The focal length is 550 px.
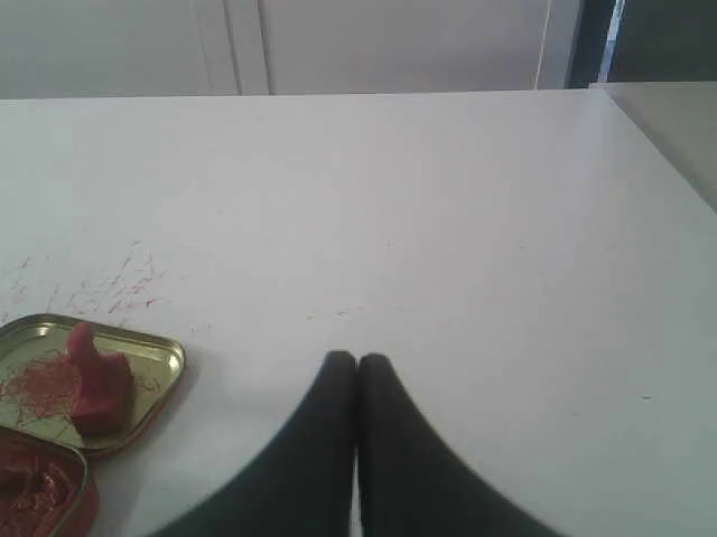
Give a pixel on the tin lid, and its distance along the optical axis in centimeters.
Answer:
(149, 352), 34.7 centimeters

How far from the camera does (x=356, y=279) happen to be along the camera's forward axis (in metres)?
0.398

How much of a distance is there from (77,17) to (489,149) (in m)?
0.718

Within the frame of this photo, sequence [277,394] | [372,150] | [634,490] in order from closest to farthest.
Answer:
1. [634,490]
2. [277,394]
3. [372,150]

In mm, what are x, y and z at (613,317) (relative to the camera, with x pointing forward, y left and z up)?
(352, -162, -47)

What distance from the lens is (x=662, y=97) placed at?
67.0cm

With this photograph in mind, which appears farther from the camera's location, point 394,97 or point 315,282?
point 394,97

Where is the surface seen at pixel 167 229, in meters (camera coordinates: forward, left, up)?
(0.463, 0.158, 0.012)

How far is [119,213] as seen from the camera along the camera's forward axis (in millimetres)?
489

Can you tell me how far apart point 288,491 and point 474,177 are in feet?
1.531

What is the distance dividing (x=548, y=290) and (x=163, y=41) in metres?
0.776

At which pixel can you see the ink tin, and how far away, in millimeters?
(77, 473), 274 millimeters

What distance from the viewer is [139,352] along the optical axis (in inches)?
13.70

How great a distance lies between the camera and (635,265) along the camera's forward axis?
0.392 metres

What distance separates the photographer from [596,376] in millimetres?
315

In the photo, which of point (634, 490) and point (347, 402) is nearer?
point (347, 402)

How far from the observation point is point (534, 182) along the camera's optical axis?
0.493 m

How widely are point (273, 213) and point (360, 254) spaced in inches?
3.90

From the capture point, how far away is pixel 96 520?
26.1cm
